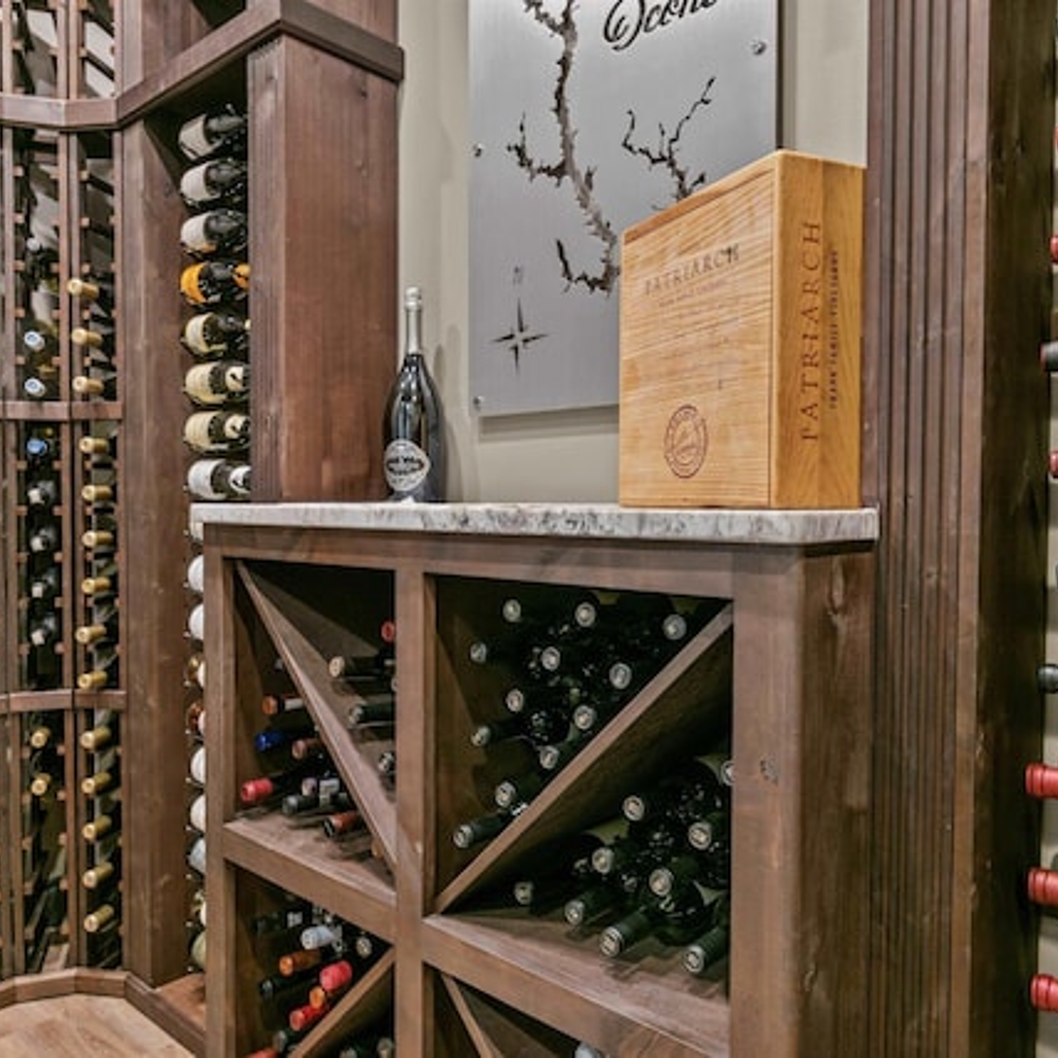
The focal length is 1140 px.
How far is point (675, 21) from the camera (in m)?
1.693
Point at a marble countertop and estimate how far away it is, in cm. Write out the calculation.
Location: (548, 519)
Opposite edges: (192, 514), (875, 529)
Apparent size = √((875 - 192)² + (529 - 514)²) = 683 px
True size ≈ 82.0 cm
Distance from the camera = focal length × true size / apparent size = 1140 × 82.0 / 683 = 136.9 cm
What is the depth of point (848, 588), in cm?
129.1
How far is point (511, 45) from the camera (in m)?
1.944
